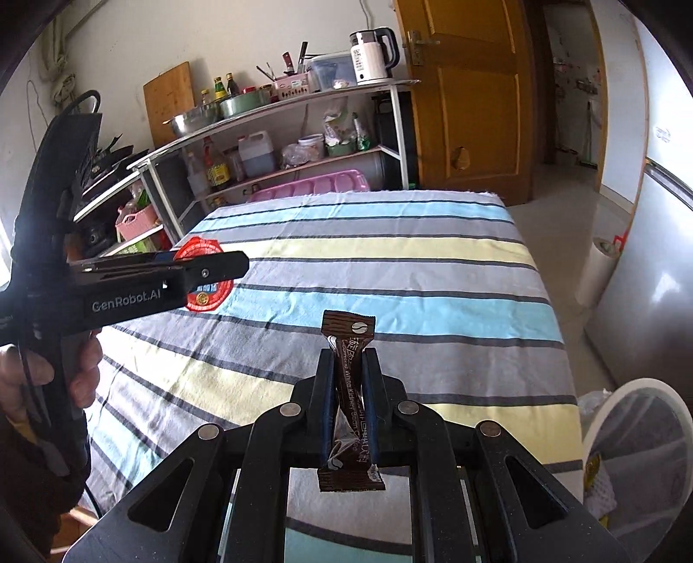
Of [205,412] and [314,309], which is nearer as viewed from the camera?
[205,412]

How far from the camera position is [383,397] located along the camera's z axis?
0.084m

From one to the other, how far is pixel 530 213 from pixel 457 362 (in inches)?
61.11

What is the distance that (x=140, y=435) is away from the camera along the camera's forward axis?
161 millimetres

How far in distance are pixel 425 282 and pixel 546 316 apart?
123 mm

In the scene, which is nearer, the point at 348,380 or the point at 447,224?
the point at 348,380

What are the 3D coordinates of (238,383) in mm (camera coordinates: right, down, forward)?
(-88, 75, 198)

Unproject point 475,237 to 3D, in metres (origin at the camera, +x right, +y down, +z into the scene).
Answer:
(0.156, -0.065, 0.288)

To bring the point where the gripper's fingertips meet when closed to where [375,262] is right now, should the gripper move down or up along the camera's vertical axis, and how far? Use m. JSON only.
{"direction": "up", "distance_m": 0.068}

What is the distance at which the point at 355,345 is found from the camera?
4.66 inches

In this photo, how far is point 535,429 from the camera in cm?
12.4

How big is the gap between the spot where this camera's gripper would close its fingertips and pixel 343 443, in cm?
4.3

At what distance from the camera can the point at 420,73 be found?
811 millimetres

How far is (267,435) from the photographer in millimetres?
65

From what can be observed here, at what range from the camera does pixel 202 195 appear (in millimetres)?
1126

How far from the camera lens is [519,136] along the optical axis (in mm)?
1035

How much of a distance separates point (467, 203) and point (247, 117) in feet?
3.282

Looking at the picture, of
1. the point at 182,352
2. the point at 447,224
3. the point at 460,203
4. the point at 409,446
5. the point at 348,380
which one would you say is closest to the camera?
the point at 409,446

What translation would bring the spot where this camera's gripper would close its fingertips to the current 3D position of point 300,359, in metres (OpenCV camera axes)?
(-0.037, 0.018, 0.079)

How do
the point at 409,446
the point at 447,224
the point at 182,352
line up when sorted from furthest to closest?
1. the point at 447,224
2. the point at 182,352
3. the point at 409,446

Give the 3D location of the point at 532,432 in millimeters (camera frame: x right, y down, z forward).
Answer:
(122, 92, 123)

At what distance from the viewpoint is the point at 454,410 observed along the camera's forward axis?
15.2 cm

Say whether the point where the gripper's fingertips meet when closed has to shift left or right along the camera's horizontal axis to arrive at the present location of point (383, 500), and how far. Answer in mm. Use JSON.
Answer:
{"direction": "right", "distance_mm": 21}

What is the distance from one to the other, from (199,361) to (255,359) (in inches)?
2.49

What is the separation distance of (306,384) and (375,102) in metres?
1.443

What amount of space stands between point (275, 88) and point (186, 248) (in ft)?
3.600

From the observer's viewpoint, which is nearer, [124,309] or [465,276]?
[124,309]
